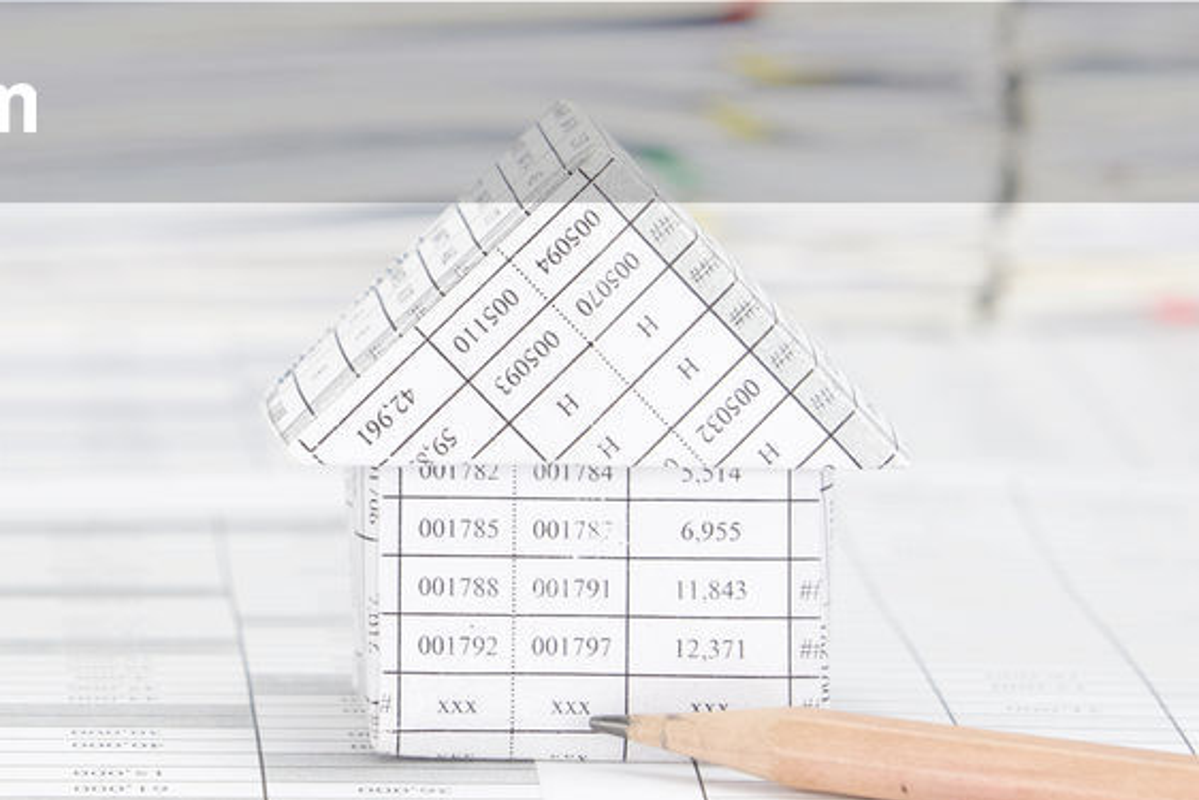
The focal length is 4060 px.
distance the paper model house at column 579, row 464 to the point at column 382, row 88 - 0.193 m.
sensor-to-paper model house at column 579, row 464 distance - 0.476 m.
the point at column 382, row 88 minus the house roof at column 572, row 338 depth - 0.181 m.
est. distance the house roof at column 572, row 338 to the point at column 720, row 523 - 0.028 m.
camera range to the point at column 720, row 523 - 0.478 m.
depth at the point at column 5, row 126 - 0.668 m.
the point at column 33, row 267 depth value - 0.674 m.
